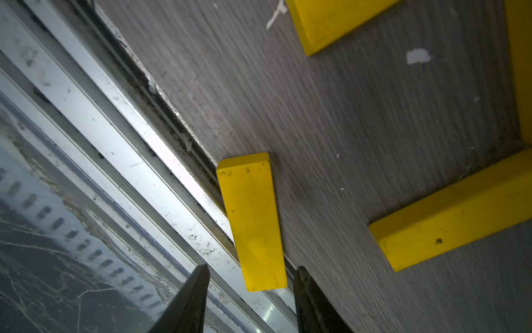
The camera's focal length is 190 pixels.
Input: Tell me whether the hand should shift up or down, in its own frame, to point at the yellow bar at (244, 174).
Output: up
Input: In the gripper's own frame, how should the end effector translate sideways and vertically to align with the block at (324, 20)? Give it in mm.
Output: right: 25, up: 104
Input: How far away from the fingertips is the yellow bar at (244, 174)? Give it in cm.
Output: 4.8
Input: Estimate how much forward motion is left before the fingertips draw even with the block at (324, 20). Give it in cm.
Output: 2.8
